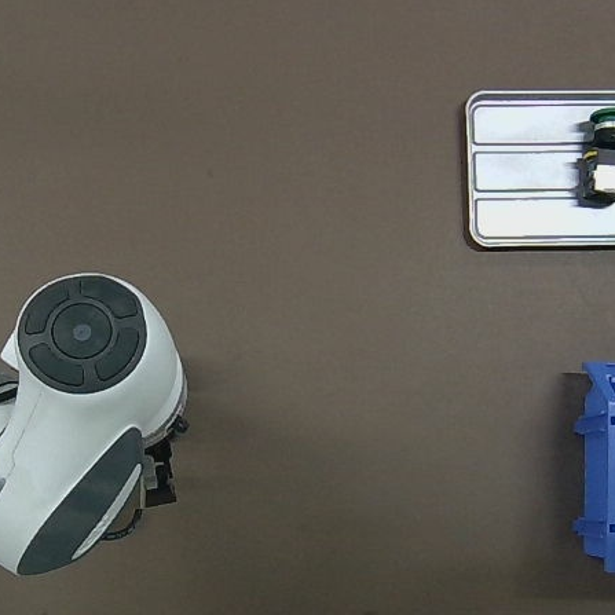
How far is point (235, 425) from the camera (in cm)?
85.2
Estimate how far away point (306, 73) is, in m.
0.88
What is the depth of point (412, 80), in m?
0.88
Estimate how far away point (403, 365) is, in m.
0.85
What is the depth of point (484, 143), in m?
0.88
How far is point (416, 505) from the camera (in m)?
0.84
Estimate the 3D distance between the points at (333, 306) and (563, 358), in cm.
21.3
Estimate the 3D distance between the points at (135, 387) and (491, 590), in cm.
47.5
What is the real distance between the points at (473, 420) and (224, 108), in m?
0.37
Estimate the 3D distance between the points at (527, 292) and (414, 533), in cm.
24.4
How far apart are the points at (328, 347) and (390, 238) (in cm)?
11.9
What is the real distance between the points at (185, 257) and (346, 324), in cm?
16.0
